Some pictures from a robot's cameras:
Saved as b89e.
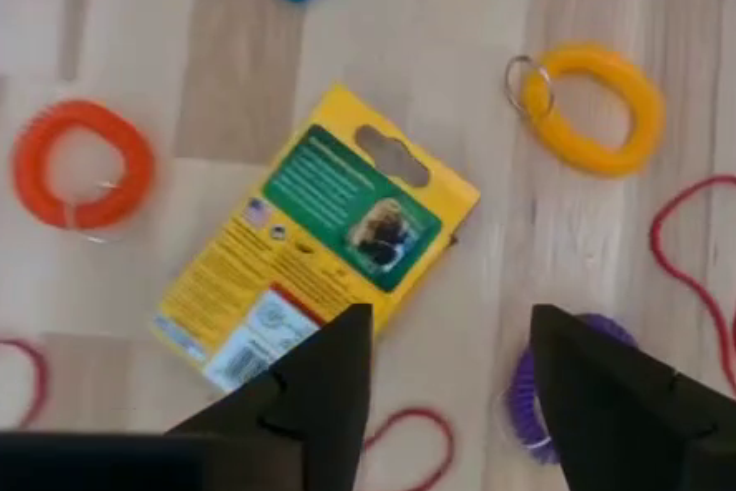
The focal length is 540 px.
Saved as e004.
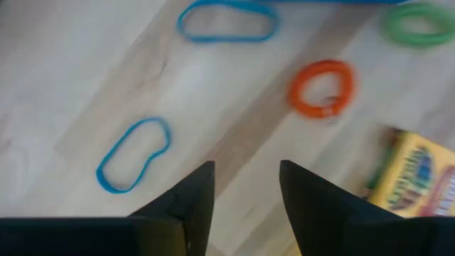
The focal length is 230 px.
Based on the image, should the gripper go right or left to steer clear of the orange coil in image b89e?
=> right
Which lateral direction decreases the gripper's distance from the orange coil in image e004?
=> right
